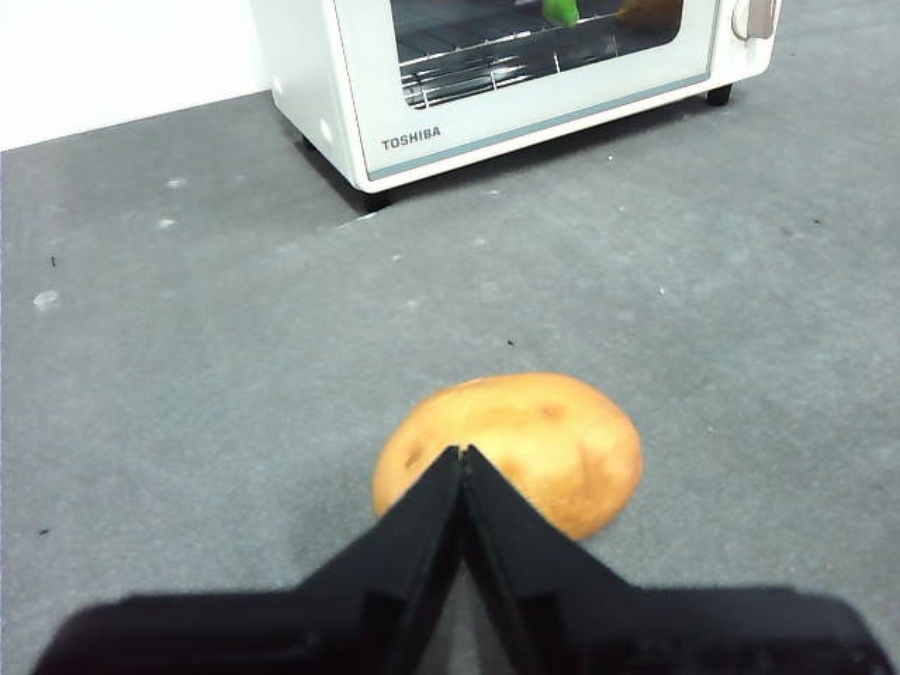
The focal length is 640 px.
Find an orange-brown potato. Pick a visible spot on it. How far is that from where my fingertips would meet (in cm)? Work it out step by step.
Where the fingertips would meet: at (465, 491), depth ≈ 12.3 cm
Orange-brown potato: at (513, 447), depth ≈ 19.3 cm
Ahead = object depth − fingertip depth = 19.3 − 12.3 = 7.0 cm
Right of the fingertips ≈ 1.5 cm
Down from the fingertips ≈ 0.4 cm
Distance = √(ahead² + right² + down²) = √(7.0² + 1.5² + 0.4²) = 7.2 cm
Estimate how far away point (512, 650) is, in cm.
7.7
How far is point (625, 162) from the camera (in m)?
0.480
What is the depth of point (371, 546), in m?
0.090
